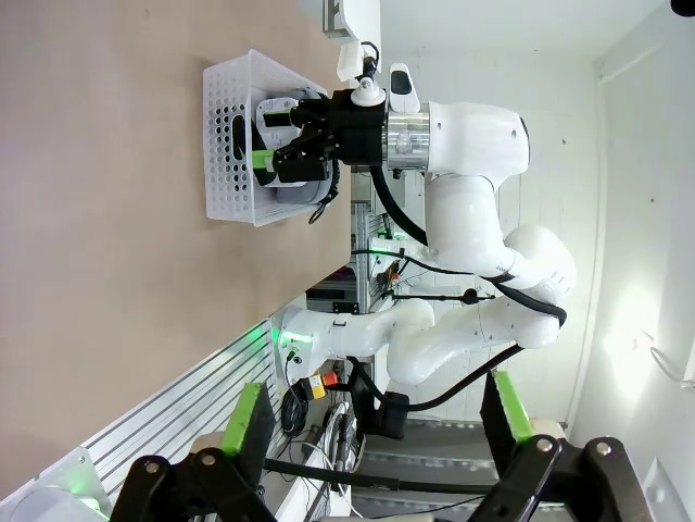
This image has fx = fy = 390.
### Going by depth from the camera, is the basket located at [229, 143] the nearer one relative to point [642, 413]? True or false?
true

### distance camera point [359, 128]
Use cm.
around 44 centimetres

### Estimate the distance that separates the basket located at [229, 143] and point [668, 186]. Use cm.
around 264 centimetres

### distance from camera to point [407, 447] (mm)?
around 3684 millimetres

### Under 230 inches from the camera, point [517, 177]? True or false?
true

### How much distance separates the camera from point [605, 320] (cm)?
around 292 centimetres

